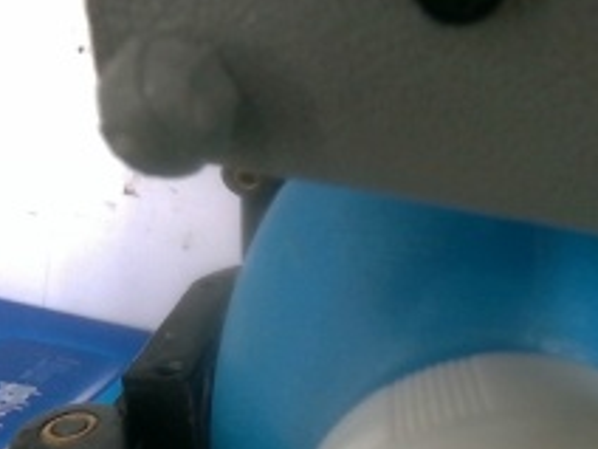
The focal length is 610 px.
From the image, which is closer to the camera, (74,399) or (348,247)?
(348,247)

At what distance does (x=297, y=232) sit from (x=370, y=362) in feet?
0.061

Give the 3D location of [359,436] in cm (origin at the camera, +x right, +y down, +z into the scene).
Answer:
(0.6, 2.2, 6.2)

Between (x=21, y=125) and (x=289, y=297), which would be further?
(x=21, y=125)

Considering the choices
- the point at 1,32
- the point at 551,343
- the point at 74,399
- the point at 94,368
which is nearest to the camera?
the point at 551,343

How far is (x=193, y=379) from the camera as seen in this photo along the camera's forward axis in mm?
85

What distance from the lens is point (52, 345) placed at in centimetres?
32.3

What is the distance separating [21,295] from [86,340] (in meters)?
0.062

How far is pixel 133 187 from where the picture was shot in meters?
0.350

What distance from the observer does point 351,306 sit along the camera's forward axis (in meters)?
0.070

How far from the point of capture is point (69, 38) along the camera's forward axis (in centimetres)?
33.9

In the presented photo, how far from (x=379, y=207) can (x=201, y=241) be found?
0.945 feet

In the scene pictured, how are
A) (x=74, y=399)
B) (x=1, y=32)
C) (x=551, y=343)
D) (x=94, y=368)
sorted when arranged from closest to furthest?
(x=551, y=343) → (x=74, y=399) → (x=94, y=368) → (x=1, y=32)

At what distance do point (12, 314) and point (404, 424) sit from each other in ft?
1.116

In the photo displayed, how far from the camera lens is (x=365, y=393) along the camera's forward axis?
0.067 m

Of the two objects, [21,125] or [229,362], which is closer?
[229,362]

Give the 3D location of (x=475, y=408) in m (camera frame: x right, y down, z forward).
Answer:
(0.017, 0.018, 0.057)

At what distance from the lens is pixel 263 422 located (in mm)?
75

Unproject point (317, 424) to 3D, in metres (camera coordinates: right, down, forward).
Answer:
(0.002, 0.023, 0.070)

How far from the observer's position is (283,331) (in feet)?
0.243

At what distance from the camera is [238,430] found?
3.09 inches

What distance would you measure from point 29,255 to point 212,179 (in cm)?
11.7
